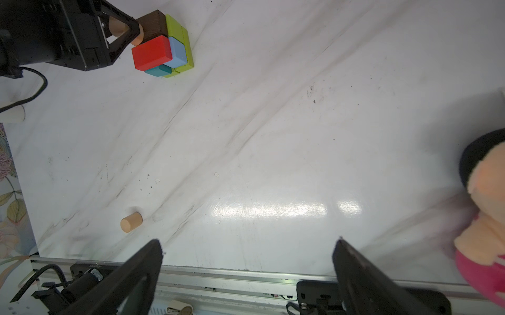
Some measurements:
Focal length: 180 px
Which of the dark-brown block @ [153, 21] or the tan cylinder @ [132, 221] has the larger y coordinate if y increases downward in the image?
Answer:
The tan cylinder.
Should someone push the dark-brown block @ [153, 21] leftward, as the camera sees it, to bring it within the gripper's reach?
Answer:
No.
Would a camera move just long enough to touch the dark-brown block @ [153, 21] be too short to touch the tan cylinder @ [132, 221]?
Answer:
Yes.
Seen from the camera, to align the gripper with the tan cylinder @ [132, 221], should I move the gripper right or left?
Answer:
Left.
